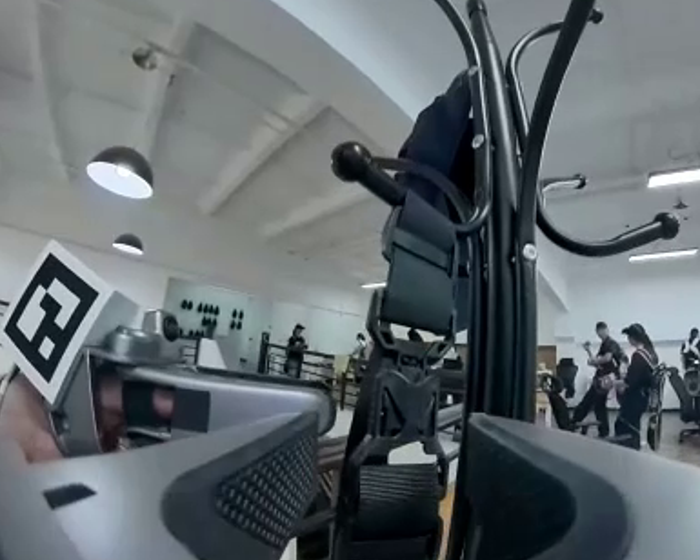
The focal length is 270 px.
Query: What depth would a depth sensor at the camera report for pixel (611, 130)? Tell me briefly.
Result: Maybe 1.74 meters.
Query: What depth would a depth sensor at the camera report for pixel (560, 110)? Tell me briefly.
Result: Maybe 1.80 meters.
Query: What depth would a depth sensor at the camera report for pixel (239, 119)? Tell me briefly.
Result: Maybe 2.62 meters.
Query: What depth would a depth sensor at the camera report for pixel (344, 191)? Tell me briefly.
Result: Maybe 3.66 meters.
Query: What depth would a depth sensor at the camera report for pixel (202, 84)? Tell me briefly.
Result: Maybe 2.16 meters.
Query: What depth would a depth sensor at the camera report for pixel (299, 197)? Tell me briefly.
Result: Maybe 3.98 meters.
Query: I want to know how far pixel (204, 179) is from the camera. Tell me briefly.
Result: It's about 3.78 meters away.
